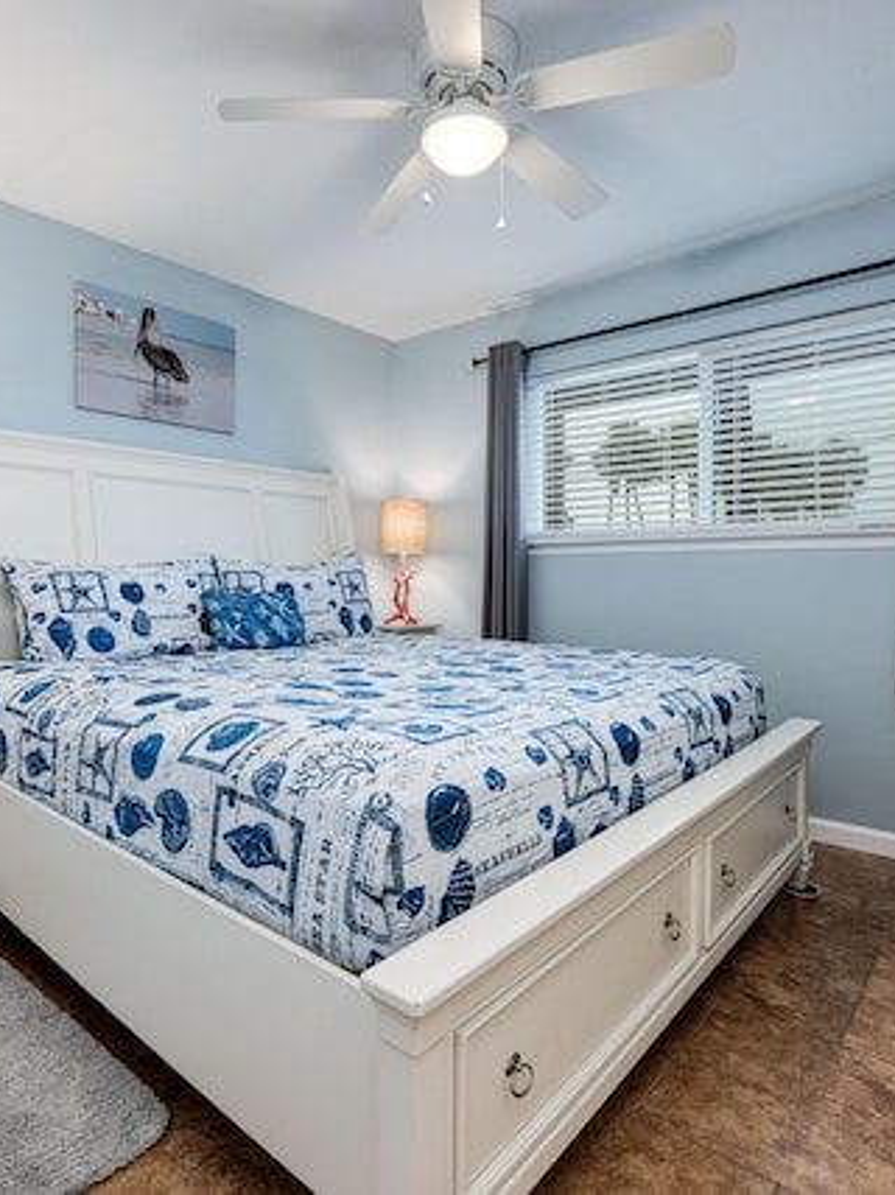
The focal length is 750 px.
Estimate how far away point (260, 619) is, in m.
2.87
